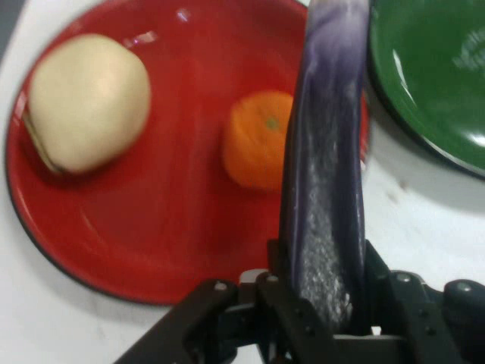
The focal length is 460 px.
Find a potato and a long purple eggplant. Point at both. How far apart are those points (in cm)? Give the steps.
Potato: at (89, 95), depth ≈ 28.5 cm
Long purple eggplant: at (322, 210), depth ≈ 16.1 cm
Gap across the image ≈ 13.8 cm
Depth gap = 28.5 - 16.1 = 12.4 cm
Straight-line distance = √(gap across the image² + depth gap²) = √(13.8² + 12.4²) = 18.6 cm
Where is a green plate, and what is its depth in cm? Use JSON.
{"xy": [427, 42], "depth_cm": 34.3}
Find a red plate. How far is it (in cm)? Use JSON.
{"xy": [150, 225], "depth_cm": 31.8}
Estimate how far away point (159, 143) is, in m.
0.335
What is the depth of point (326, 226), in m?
0.159
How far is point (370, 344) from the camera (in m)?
0.109
